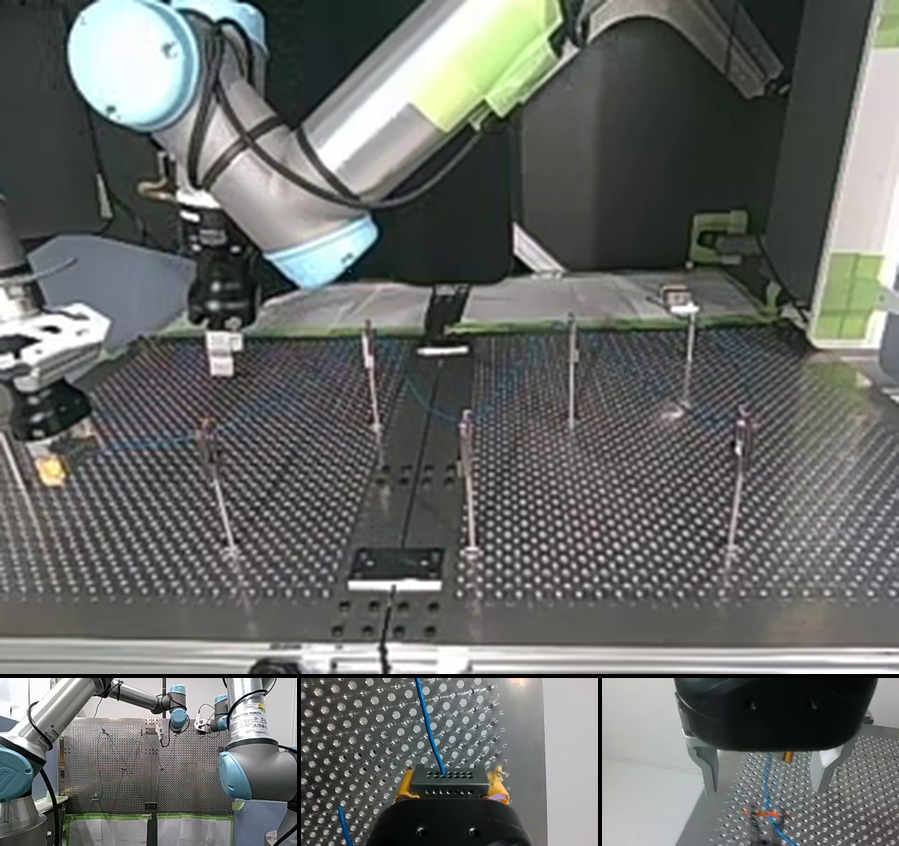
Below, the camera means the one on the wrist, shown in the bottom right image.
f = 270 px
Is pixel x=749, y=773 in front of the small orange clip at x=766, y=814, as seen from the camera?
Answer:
No
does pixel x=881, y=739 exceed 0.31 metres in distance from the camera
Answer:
Yes
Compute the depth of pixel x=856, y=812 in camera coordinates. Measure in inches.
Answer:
Approx. 18.4 inches
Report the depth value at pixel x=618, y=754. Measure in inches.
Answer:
Approx. 64.5 inches
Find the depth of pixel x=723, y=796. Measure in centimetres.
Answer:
Approx. 48.2 centimetres
